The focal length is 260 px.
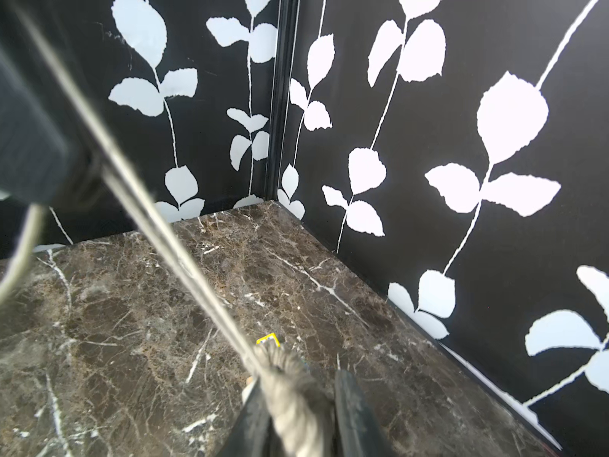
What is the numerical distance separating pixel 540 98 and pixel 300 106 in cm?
46.4

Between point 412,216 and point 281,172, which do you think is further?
point 281,172

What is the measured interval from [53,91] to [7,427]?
0.43m

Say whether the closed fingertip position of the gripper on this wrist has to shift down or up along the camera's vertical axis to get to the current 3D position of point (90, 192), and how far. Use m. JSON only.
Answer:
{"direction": "up", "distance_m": 0.060}

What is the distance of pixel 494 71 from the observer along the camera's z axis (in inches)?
13.89

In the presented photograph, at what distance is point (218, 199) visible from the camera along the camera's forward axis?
72.5cm

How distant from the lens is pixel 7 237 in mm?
476

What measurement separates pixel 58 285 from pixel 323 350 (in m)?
0.46

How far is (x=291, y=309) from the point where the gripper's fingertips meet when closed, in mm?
392

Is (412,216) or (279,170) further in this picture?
(279,170)

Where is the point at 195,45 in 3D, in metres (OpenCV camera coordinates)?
(-0.222, -0.346, 0.528)

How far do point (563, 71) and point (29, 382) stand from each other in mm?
738

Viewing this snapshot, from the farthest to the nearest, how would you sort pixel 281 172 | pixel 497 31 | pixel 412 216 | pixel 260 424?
pixel 281 172 > pixel 412 216 > pixel 497 31 > pixel 260 424

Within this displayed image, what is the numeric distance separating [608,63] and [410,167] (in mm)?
241

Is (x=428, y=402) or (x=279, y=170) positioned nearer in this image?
(x=428, y=402)

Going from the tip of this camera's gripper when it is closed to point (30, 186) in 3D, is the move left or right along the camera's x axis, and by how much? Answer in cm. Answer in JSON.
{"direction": "left", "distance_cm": 5.2}

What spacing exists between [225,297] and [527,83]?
53.8cm

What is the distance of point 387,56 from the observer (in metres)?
0.46

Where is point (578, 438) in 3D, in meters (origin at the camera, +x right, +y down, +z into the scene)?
(0.404, 0.287, 0.368)

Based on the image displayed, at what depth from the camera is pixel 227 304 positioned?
0.46 metres

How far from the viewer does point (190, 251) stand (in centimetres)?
54.5

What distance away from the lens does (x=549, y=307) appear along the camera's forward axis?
0.36 meters

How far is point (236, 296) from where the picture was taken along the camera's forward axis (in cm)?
47.5

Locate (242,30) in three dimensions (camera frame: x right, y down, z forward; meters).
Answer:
(-0.135, -0.402, 0.568)

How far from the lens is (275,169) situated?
0.78 metres

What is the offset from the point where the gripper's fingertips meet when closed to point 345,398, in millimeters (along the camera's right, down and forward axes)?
(12, -6, -20)

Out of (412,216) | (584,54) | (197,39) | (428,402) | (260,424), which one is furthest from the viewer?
(197,39)
